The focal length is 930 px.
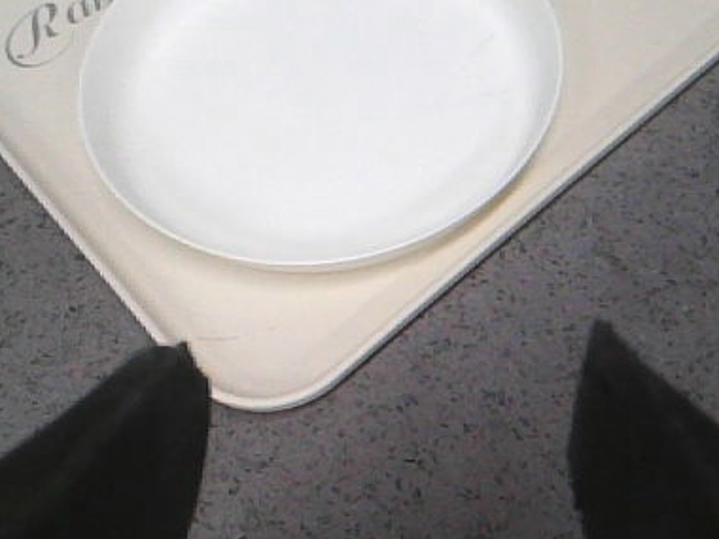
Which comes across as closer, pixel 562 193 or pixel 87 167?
pixel 562 193

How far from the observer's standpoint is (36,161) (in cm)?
36.0

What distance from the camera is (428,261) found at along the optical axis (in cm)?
32.1

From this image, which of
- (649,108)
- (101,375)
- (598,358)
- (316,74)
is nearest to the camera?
(598,358)

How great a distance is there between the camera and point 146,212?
0.33 m

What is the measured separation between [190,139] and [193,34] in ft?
0.18

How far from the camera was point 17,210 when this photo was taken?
0.35 metres

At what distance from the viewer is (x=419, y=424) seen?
0.29 m

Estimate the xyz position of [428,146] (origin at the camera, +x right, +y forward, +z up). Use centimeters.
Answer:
(2.6, 34.4, 4.6)

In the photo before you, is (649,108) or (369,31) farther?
(369,31)

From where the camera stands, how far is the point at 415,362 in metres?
0.31

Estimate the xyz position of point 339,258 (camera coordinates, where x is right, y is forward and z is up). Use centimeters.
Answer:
(-0.7, 31.4, 0.4)

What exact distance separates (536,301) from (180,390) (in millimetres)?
216

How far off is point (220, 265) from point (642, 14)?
0.20 meters

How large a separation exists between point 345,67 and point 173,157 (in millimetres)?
77

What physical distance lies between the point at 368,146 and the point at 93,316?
0.378 ft

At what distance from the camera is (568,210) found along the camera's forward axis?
328mm

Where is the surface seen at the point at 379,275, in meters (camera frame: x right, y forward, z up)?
(0.007, 0.321, -0.002)

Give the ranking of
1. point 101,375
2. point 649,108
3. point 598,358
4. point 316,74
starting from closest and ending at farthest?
1. point 598,358
2. point 101,375
3. point 649,108
4. point 316,74

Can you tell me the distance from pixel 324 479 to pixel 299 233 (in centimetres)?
8.7

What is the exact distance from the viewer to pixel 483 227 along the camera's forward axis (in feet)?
1.07

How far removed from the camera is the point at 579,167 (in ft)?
1.08

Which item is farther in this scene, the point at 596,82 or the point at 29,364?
the point at 596,82
